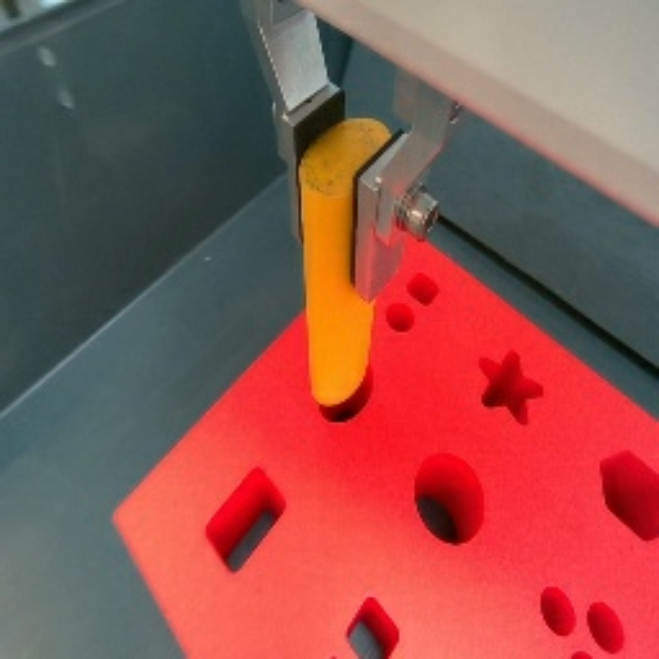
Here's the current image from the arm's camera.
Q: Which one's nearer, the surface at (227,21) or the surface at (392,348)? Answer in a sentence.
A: Pretty sure it's the surface at (392,348).
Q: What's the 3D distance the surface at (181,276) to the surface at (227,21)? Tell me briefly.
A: roughly 0.157 m
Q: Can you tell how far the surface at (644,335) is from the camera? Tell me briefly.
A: 0.289 m, roughly.
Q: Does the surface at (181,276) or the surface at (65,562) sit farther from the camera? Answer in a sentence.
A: The surface at (181,276) is the farther one.
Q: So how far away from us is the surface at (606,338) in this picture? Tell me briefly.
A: Estimated at 0.305 m.
